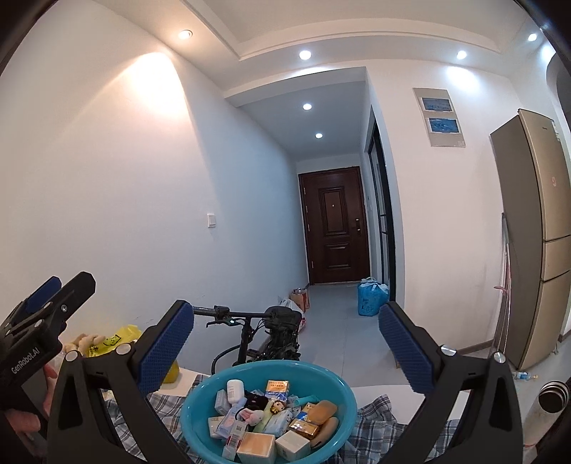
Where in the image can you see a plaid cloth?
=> column 378, row 416
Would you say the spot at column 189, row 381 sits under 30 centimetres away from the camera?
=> No.
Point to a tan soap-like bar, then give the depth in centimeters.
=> column 321, row 410, 33.1 centimetres
